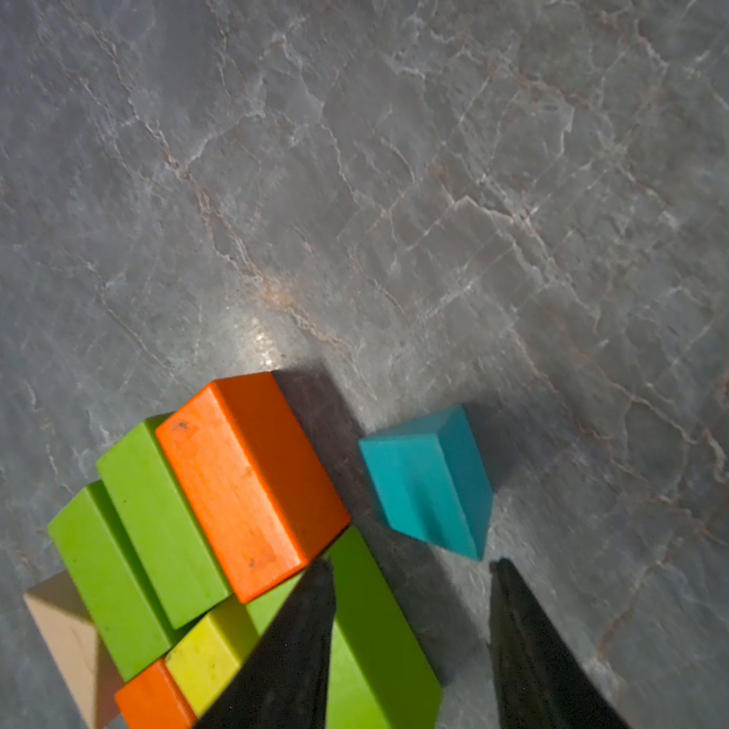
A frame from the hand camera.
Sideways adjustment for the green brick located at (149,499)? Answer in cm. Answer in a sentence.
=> The horizontal offset in the image from the tool tip to the green brick located at (149,499) is 8.5 cm to the left.
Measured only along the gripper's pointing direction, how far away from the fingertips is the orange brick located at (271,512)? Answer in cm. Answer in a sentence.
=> Counting only the direction the gripper points, the orange brick located at (271,512) is ahead of the jaw tips by 2.5 cm.
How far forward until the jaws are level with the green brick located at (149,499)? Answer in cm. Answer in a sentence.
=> Along the gripper's pointing direction, the green brick located at (149,499) lies ahead of the fingertips by 3.7 cm.
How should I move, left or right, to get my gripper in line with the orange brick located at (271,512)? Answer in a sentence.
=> For alignment with the orange brick located at (271,512), the direction of travel is left.
